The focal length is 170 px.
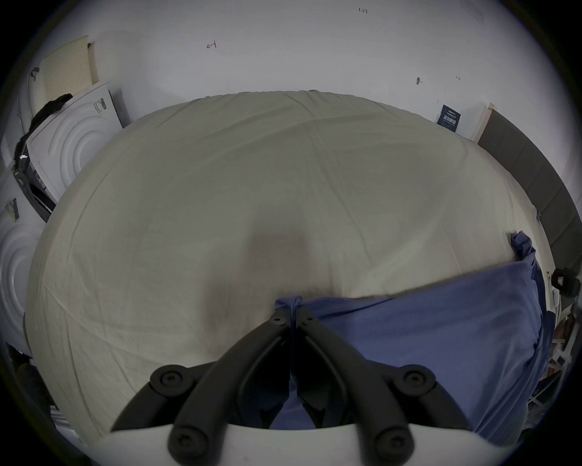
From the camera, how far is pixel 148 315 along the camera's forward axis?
0.104 meters

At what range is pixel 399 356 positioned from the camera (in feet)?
0.379

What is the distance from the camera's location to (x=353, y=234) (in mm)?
151

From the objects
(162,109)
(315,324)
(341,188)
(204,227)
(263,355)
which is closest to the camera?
(263,355)

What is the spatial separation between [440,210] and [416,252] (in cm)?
9.1

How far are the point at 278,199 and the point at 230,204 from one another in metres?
0.050

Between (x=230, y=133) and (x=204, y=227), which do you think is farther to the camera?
(x=230, y=133)

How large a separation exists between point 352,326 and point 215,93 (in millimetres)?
975

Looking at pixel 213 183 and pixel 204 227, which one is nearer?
pixel 204 227

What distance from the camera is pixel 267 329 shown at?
7.9 cm

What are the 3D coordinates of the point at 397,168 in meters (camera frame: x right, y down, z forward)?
(0.159, -0.097, 0.215)

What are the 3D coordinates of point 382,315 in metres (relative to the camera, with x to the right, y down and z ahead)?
(0.084, 0.075, 0.132)

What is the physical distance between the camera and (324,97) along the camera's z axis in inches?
18.01

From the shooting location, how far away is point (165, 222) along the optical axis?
0.155m

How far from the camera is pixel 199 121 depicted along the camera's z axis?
0.325 metres

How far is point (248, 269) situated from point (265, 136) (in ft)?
0.723

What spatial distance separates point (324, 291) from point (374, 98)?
3.064 ft

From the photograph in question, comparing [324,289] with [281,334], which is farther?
[324,289]

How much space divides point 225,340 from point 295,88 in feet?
2.931

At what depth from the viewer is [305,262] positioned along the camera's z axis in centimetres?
13.6

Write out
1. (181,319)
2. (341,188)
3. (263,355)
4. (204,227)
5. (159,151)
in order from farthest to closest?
(159,151), (341,188), (204,227), (181,319), (263,355)

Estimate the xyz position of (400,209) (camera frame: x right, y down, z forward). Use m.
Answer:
(0.123, -0.027, 0.170)

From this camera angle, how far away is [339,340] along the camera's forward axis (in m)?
0.070
